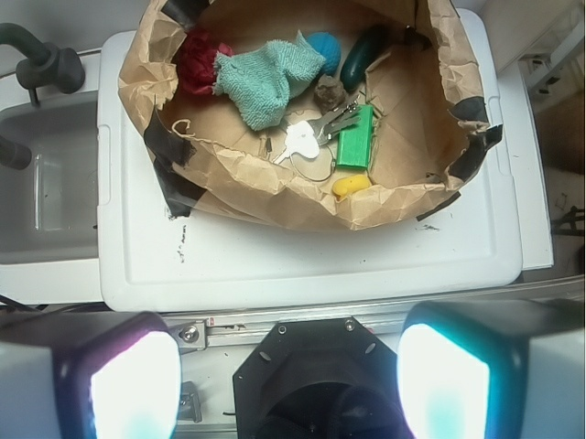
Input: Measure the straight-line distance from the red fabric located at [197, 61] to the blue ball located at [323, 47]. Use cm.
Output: approximately 11cm
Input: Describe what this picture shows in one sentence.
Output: A gripper camera looks down at an open brown paper bag holding cloths, keys, a green block and other small items, beside a grey sink.
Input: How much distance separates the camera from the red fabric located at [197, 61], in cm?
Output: approximately 26cm
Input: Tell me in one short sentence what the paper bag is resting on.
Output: The paper bag is resting on a white plastic surface that looks like a bin lid.
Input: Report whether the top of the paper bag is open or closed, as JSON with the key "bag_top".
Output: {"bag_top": "open"}
